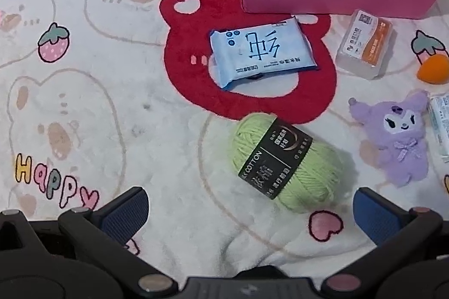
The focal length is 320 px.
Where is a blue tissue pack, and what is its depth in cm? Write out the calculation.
Position in the image: (261, 51)
Opposite edges: (210, 62), (307, 39)
Size in pixels = sqrt((307 - 210)**2 + (62 - 39)**2) = 100 px
Physical size ~ 13.0 cm
Distance = focal length * physical size / size in pixels = 320 * 13.0 / 100 = 41.6 cm
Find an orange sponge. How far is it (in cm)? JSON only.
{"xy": [435, 68], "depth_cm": 38.1}
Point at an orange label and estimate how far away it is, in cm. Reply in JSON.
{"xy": [364, 43], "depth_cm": 39.3}
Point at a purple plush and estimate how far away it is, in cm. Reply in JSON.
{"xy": [398, 136], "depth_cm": 34.8}
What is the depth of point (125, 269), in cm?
6.5
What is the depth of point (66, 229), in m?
0.078
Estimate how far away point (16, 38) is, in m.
0.435
